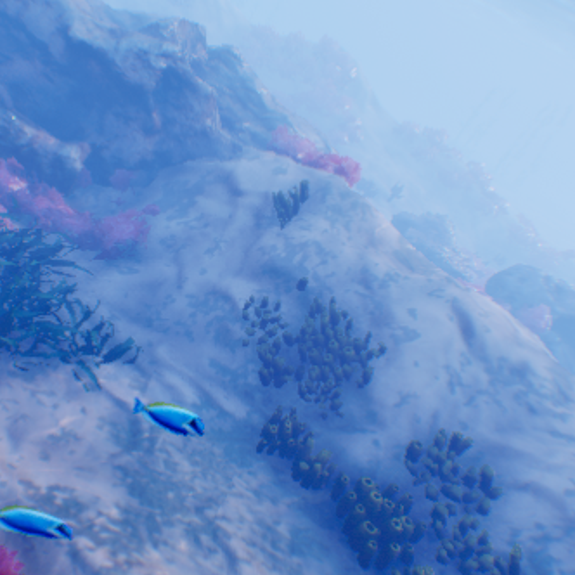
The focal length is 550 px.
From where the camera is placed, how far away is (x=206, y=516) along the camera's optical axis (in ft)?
23.5

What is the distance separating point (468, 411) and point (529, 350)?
1.95m

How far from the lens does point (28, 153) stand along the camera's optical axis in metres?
11.2

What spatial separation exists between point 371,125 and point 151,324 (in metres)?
26.0

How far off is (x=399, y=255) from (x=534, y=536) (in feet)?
19.0

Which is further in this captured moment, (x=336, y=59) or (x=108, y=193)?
(x=336, y=59)

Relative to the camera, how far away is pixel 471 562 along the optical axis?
25.7ft

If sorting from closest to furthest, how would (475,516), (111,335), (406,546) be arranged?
1. (406,546)
2. (475,516)
3. (111,335)

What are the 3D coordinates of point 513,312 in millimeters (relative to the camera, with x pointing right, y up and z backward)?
(7360, -785, -19492)

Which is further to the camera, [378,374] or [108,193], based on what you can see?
[108,193]

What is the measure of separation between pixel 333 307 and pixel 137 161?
6090 mm

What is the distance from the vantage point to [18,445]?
6899mm

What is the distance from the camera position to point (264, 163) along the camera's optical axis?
42.5ft

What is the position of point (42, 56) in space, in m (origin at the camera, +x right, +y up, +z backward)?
(-5.68, 5.36, -12.05)

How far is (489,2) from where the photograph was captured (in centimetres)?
5280

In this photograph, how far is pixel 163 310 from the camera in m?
10.8

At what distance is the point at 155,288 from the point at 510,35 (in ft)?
236

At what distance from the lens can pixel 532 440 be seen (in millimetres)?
9486

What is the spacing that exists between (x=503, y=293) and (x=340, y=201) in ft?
33.3

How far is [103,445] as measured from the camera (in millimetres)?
7542

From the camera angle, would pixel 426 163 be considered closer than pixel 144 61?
No

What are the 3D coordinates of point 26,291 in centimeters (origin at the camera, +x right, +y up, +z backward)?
(-453, -7, -913)

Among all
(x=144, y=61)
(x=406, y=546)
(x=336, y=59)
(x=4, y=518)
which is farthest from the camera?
(x=336, y=59)
